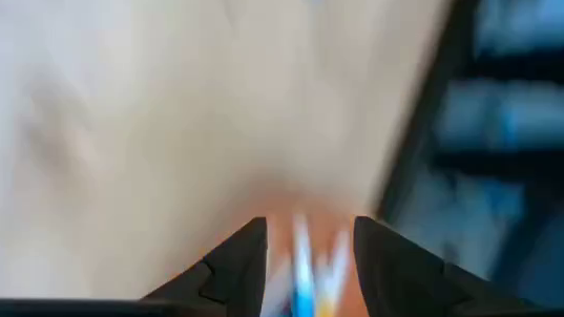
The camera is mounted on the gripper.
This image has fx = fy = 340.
* **distance camera to pixel (80, 103):** 17.6 cm
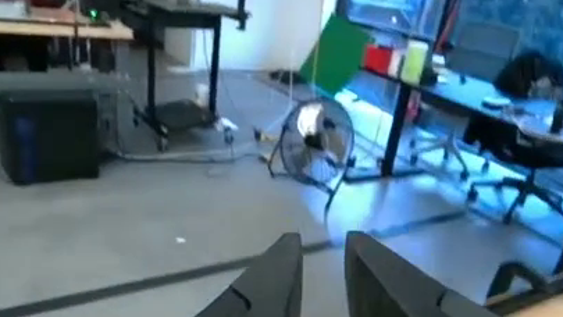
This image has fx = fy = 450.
* **distance camera to pixel (129, 249):** 226.2 cm
